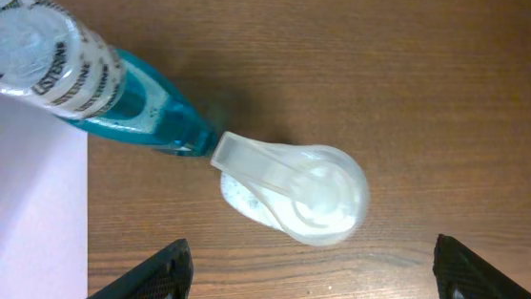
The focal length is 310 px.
Relative to the hand, does the blue bottle at pixel (79, 77) fall on the left or right?
(A) right
(B) left
(B) left
If the hand keeps moving straight where it points, how far until the fingertips are level with the blue bottle at pixel (79, 77), in m?
0.022 m
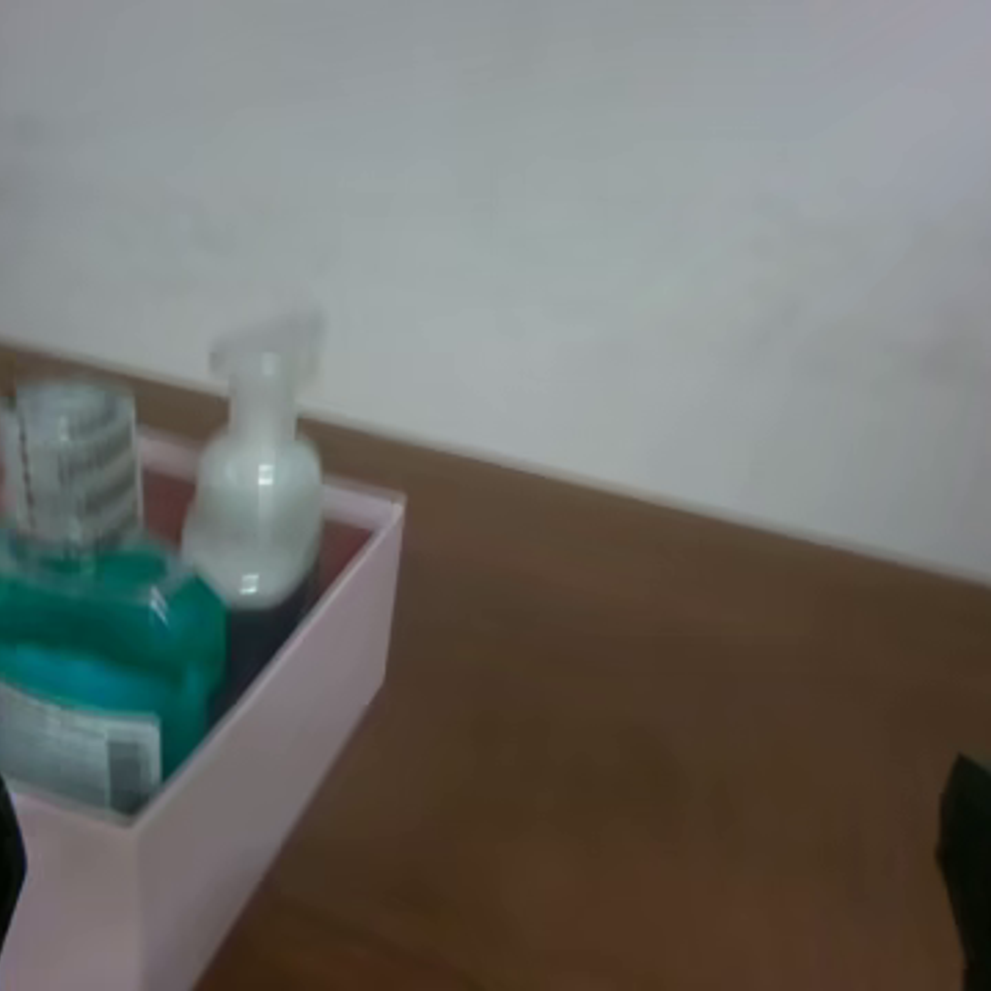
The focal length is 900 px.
Relative to the hand, does the mouthwash bottle at pixel (86, 617) fall on the left or right?
(A) left
(B) right
(A) left
If the hand keeps moving straight where it points, how far until the fingertips are level with the mouthwash bottle at pixel (86, 617)?
(A) 0.052 m
(B) 0.113 m
(B) 0.113 m
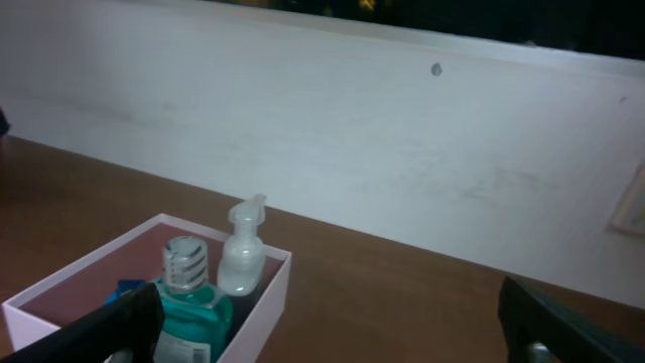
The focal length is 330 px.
Relative to the hand, does the white pump bottle at pixel (240, 266) fall on the left or right?
(A) right
(B) left
(B) left
If the hand keeps moving straight where it points, how far until the fingertips are level with the white pump bottle at pixel (240, 266)?
(A) 0.390 m
(B) 0.193 m
(B) 0.193 m
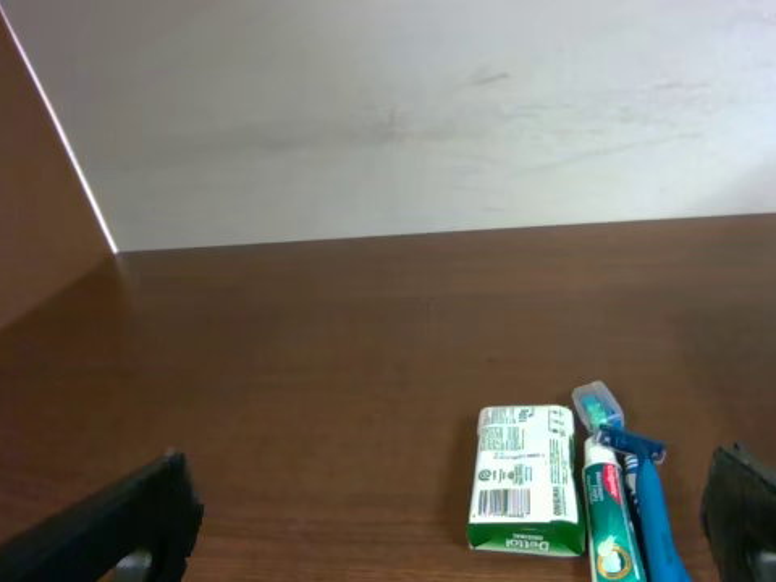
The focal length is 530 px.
Relative to the hand, does the toothpaste tube at pixel (616, 555) fall on the left or right?
(A) left
(B) right
(B) right
If the hand keeps moving straight where it points, how far until the fingertips are level with the toothpaste tube at pixel (616, 555)?
(A) 0.092 m
(B) 0.045 m
(A) 0.092 m
